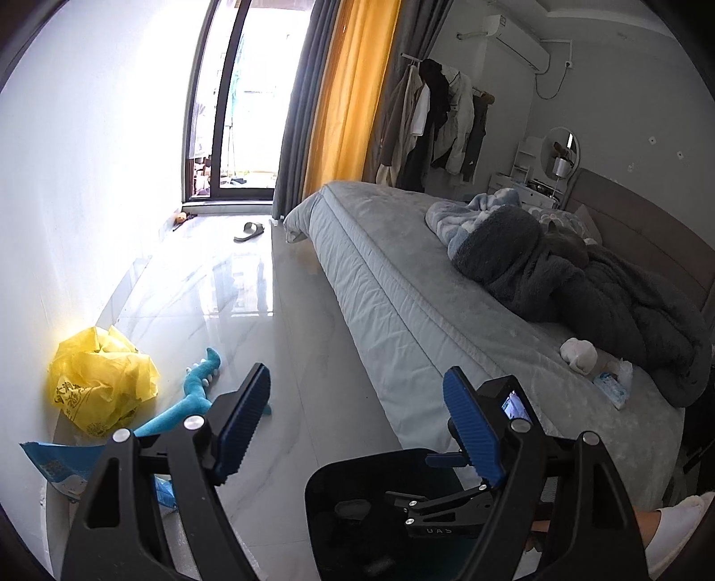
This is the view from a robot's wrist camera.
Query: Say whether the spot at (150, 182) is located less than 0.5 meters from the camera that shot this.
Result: Nope.
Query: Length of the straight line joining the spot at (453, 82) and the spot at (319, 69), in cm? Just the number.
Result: 96.1
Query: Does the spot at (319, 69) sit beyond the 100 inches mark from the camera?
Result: Nope.
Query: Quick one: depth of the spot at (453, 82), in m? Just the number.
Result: 1.453
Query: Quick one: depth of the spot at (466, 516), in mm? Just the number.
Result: 140
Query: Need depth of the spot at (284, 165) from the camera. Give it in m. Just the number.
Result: 1.617
